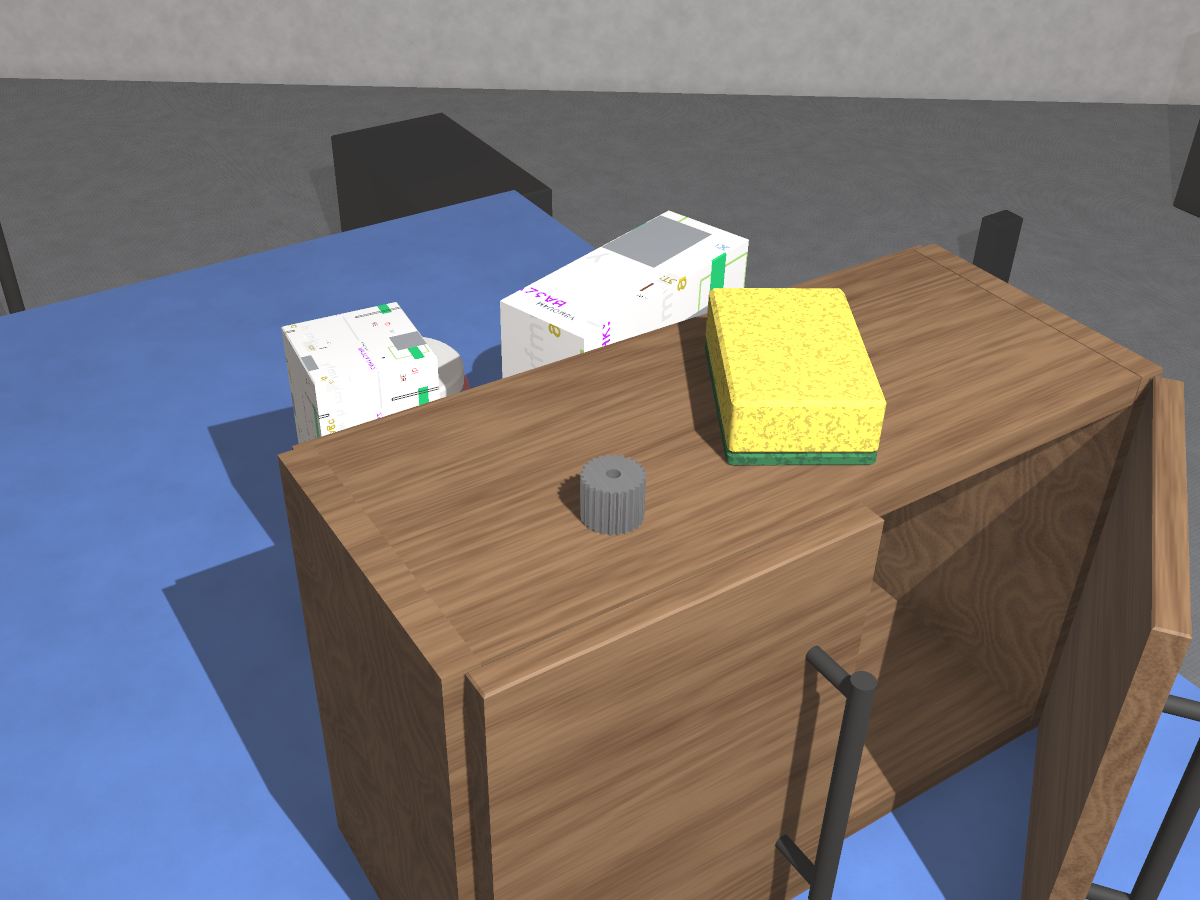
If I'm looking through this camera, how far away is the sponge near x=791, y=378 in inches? I'd estimate 21.2 inches.
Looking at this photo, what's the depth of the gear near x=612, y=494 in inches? Its depth is about 19.3 inches.
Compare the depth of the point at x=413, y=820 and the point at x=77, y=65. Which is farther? I think the point at x=77, y=65.
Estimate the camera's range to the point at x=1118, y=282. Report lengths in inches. 118.3 inches from the camera.
